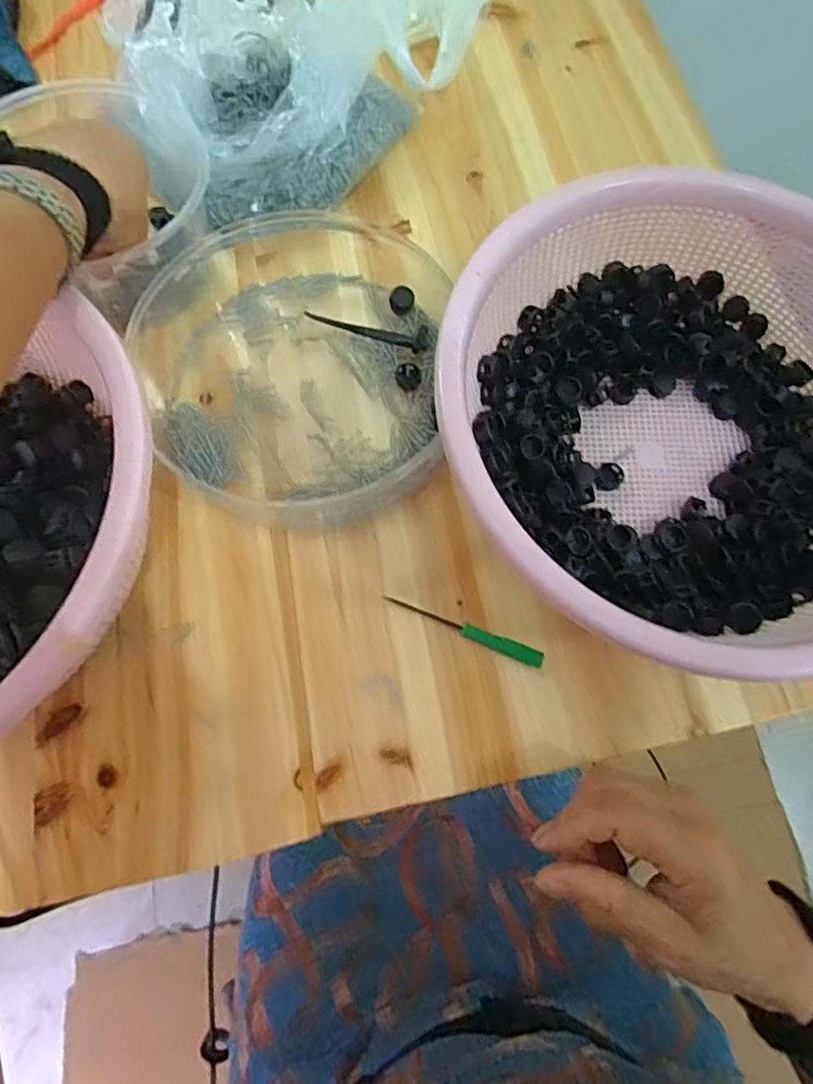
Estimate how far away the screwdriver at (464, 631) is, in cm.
34.0
